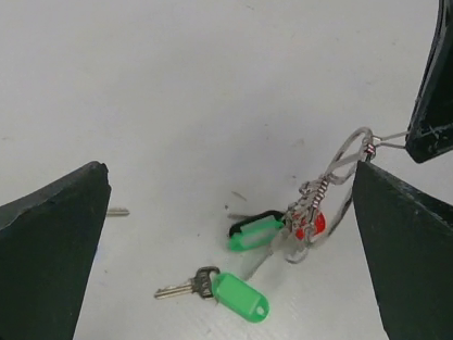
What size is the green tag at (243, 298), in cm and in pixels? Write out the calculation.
True size ≈ 4.8 cm
Opposite edges: (213, 279), (266, 314)
Apparent size = sqrt((266 - 213)^2 + (314 - 279)^2) = 64 px
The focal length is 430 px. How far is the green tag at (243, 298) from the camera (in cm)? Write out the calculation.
Depth = focal length * true size / apparent size = 430 * 4.8 / 64 = 32.2 cm
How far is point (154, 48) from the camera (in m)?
0.48
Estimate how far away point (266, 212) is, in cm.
37.1
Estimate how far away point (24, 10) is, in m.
0.48
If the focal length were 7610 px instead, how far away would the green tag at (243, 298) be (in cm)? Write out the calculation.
Depth = focal length * true size / apparent size = 7610 * 4.8 / 64 = 570.8 cm
